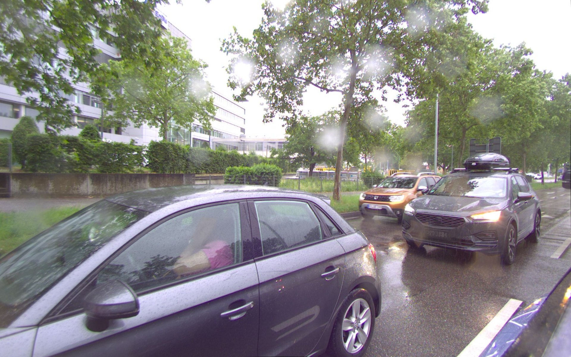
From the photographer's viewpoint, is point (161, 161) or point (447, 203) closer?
point (447, 203)

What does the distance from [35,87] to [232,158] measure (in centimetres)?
2016

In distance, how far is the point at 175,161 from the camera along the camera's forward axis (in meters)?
18.6

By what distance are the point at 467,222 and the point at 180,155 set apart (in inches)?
671

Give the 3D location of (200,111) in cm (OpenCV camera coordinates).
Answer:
(-795, -601, 2888)

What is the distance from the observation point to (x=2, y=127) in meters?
31.3

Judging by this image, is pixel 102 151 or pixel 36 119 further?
pixel 102 151

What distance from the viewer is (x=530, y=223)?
6.33m

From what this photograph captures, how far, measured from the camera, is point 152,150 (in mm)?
17389

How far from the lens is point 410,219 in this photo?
5.88 m

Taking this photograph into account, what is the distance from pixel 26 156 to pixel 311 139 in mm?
29596

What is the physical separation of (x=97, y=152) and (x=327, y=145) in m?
22.6

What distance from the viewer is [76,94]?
7.80 m

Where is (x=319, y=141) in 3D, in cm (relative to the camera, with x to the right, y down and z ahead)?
(427, -365, 3312)

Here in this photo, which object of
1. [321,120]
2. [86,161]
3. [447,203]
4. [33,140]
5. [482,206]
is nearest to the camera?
[482,206]

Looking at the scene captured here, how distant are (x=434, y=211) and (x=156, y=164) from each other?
1572 centimetres

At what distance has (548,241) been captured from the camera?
6979 millimetres

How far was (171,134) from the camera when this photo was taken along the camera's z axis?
197 ft

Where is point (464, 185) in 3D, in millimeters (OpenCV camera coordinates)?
(4491, 250, 7241)

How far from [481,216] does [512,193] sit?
116cm

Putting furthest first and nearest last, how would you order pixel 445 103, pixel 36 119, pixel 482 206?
1. pixel 445 103
2. pixel 36 119
3. pixel 482 206

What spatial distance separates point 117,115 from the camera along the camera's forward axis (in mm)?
27875

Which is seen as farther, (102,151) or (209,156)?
(209,156)
